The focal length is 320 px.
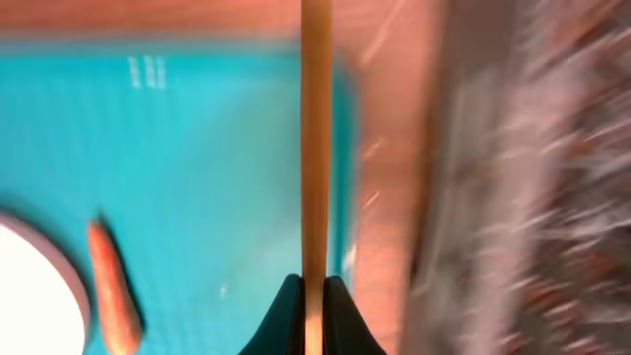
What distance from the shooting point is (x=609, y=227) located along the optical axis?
0.729ft

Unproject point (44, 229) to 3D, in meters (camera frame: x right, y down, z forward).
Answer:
(-0.228, 0.045, 0.269)

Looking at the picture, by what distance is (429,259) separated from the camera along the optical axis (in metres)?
0.250

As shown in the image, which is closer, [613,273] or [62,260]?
[613,273]

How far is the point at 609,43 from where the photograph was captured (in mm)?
188

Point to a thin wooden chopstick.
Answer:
(315, 148)

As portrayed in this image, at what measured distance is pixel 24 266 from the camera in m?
0.275

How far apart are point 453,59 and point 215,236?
0.215m

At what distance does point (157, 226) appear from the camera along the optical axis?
0.259m

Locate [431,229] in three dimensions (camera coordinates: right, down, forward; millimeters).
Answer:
(90, 40, 242)

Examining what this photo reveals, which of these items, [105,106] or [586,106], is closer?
[586,106]

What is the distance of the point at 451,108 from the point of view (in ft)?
0.696

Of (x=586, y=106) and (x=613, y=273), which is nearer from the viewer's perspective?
(x=586, y=106)

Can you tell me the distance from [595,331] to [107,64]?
414 millimetres

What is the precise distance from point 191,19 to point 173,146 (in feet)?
0.292

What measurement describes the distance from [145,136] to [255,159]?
8.4 cm

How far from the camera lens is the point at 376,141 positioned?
0.737ft

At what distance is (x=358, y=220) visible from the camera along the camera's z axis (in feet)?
0.804
